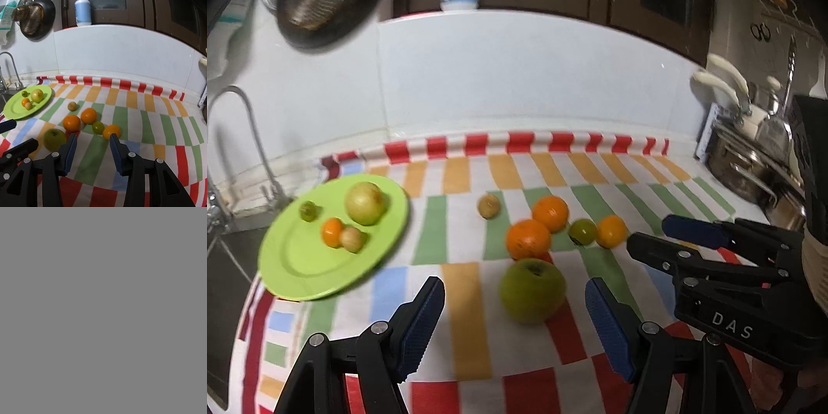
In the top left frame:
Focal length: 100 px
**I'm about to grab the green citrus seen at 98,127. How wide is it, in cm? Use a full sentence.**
Edge to edge, the green citrus seen at 98,127 spans 2.8cm.

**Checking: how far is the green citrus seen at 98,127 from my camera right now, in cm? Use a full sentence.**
The estimated depth of the green citrus seen at 98,127 from the camera is 20.7cm.

